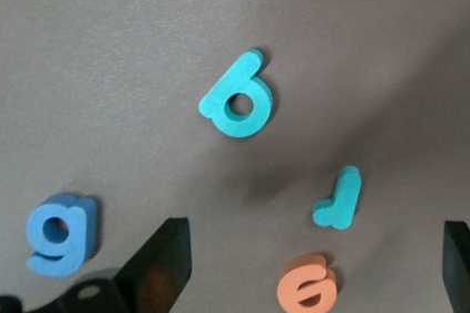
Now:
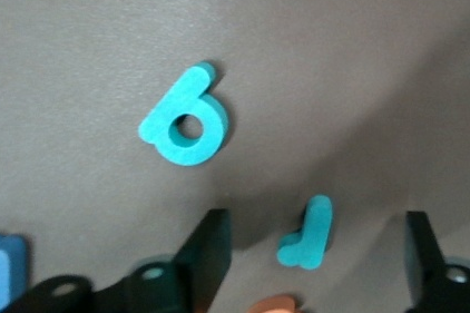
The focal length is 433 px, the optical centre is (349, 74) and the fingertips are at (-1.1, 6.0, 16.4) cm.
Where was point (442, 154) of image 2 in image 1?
[455, 131]
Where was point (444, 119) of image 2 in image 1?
[458, 101]
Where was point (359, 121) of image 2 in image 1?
[384, 102]
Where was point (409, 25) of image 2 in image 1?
[428, 19]
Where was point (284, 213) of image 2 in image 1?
[319, 180]
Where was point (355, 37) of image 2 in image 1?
[383, 29]
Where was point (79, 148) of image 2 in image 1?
[145, 122]
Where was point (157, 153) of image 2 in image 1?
[213, 126]
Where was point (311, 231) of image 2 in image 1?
[342, 196]
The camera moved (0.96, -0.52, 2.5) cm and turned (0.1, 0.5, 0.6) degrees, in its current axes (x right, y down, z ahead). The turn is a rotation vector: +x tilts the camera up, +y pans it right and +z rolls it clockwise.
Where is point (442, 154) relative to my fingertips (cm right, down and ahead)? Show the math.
Same point in image 1: (455, 131)
Lens distortion: small
Corrected for the turn = (455, 131) rotated by (-0.1, -0.5, -0.6) degrees = (452, 131)
Disparity in y = 131 − 154 = -23 px
Pixels from centre = 131 − 74 = 57 px
Depth = (focal length × move down − pixels from centre × move ahead) / disparity = (433 × (-0.52) − 57 × 2.5) / (-23) = (-225.16 − 142.5) / (-23) = -367.66 / (-23) = 16.0 cm
Right of the camera = (x − centre x) × depth / focal length = (442 − 349) × 16.0 / 433 = 3.4 cm
Down from the camera = (y − centre y) × depth / focal length = (154 − 74) × 16.0 / 433 = 3.0 cm
From the fingertips = (right, down, depth) − fingertips = (3.4, 3.0, 16.0) − (-1.1, 6.0, 16.4) = (4.5, -3.0, -0.4) cm
Between the fingers? no
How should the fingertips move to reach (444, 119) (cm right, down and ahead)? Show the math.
Same point in image 1: (458, 101)
Lens distortion: small
Corrected for the turn = (458, 101) rotated by (-0.1, -0.5, -0.6) degrees = (454, 101)
Disparity in y = 101 − 119 = -18 px
Pixels from centre = 101 − 74 = 27 px
Depth = (focal length × move down − pixels from centre × move ahead) / disparity = (433 × (-0.52) − 27 × 2.5) / (-18) = (-225.16 − 67.5) / (-18) = -292.66 / (-18) = 16.3 cm
Right of the camera = (x − centre x) × depth / focal length = (444 − 349) × 16.3 / 433 = 3.6 cm
Down from the camera = (y − centre y) × depth / focal length = (119 − 74) × 16.3 / 433 = 1.7 cm
From the fingertips = (right, down, depth) − fingertips = (3.6, 1.7, 16.3) − (-1.1, 6.0, 16.4) = (4.7, -4.3, -0.1) cm
Between the fingers? no
